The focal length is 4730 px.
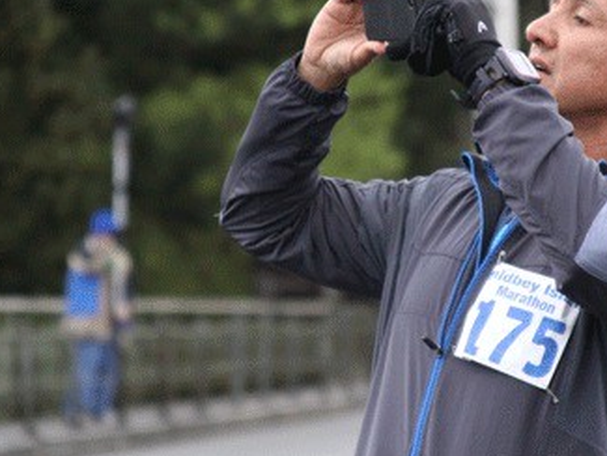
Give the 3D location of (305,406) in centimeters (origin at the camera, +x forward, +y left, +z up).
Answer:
(5299, -2, -200)

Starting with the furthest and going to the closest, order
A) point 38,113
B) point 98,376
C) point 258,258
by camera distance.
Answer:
1. point 38,113
2. point 98,376
3. point 258,258

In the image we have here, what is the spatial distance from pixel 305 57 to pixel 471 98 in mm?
714

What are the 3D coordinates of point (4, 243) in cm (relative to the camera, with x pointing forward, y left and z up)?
(7759, 490, -26)

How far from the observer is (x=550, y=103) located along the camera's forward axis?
692cm

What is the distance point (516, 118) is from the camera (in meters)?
6.89

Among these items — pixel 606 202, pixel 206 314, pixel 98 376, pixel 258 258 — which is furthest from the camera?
pixel 206 314

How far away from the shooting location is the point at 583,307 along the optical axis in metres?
6.99

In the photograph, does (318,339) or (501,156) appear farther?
(318,339)

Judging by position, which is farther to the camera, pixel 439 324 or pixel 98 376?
pixel 98 376

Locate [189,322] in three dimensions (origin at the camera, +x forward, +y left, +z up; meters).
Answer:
(49.97, 1.20, -1.00)

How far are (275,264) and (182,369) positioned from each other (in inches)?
1591

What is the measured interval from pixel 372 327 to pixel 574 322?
179 ft

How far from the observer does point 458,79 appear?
7.14m

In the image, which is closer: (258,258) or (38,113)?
(258,258)

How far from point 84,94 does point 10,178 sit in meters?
1.91

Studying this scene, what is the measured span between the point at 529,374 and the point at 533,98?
42cm

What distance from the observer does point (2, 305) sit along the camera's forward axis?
41.5m

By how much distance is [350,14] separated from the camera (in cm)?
765

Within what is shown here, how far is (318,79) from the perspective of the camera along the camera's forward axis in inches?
305

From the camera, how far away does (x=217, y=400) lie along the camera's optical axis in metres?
51.0

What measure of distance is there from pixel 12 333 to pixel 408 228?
33.1 metres

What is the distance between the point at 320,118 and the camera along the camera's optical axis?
25.5 ft
